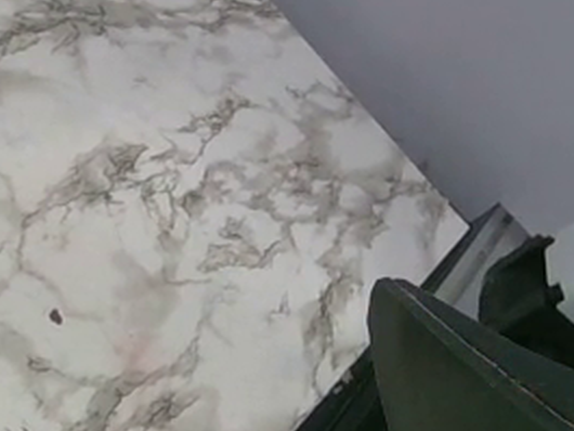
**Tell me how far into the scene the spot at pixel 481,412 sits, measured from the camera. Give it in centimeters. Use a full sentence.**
The camera is separated from the spot at pixel 481,412 by 10.5 centimeters.

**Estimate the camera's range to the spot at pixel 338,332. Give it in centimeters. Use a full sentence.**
The spot at pixel 338,332 is at a depth of 61.7 centimeters.

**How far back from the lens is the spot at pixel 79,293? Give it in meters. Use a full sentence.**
Seen from the camera, the spot at pixel 79,293 lies at a depth of 0.482 meters.

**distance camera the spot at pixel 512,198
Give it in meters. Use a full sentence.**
From the viewpoint of this photo, the spot at pixel 512,198 is 0.860 meters away.

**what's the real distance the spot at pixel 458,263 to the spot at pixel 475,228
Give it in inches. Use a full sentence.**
The real-world distance between the spot at pixel 458,263 and the spot at pixel 475,228 is approximately 2.8 inches.

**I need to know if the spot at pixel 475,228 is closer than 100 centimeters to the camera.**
yes

